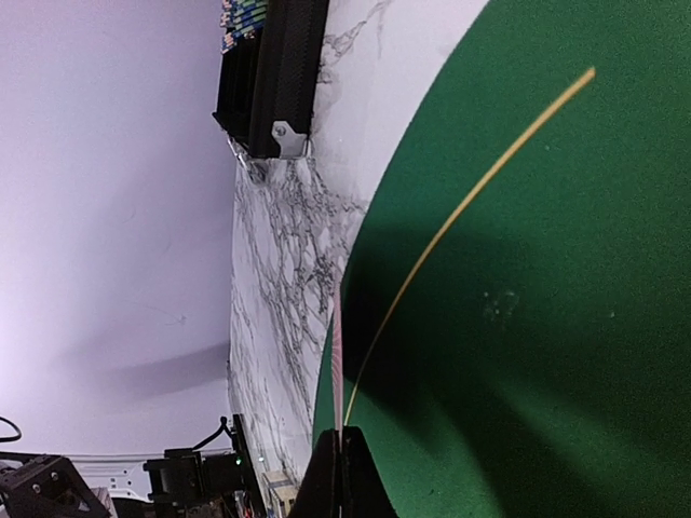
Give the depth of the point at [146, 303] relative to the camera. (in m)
About 0.567 m

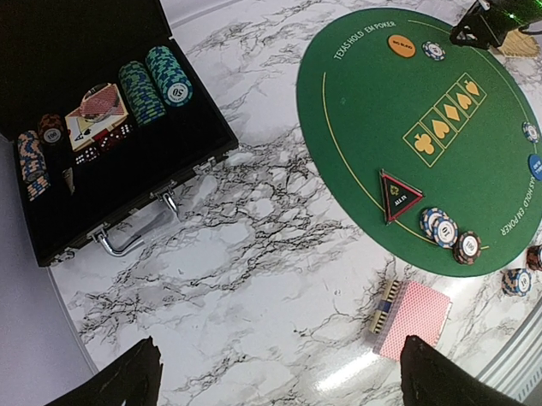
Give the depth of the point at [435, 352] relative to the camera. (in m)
About 0.072 m

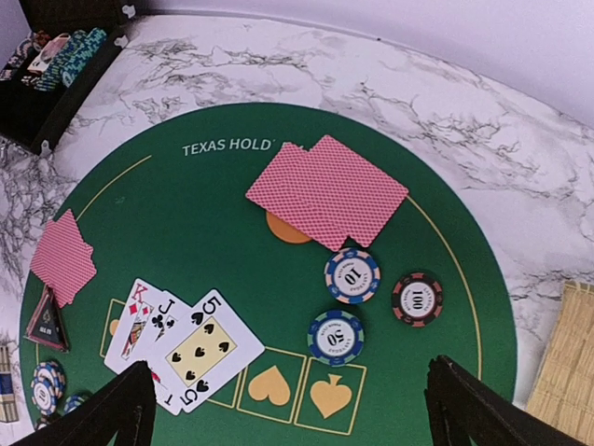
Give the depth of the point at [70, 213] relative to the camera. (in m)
About 0.284 m

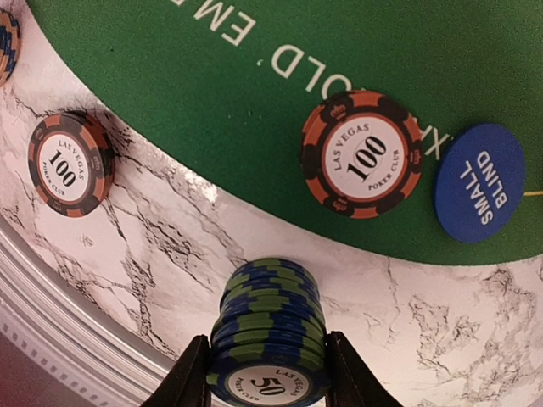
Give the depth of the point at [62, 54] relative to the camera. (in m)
About 0.083 m

